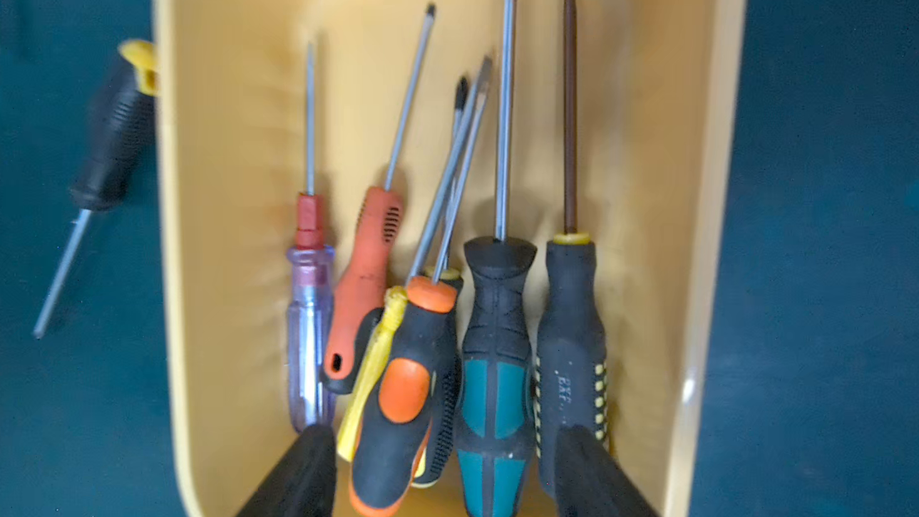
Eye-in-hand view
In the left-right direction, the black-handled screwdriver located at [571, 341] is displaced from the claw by 5 centimetres right.
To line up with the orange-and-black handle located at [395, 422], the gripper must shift left.
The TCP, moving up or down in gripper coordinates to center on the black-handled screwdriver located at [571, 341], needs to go 2 centimetres down.
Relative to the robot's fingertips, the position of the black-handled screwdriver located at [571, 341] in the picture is higher.
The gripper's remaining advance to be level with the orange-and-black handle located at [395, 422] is 5 centimetres.
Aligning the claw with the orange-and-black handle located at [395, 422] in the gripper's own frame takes 2 centimetres left and 5 centimetres down.
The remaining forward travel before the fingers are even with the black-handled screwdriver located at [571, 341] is 6 centimetres.
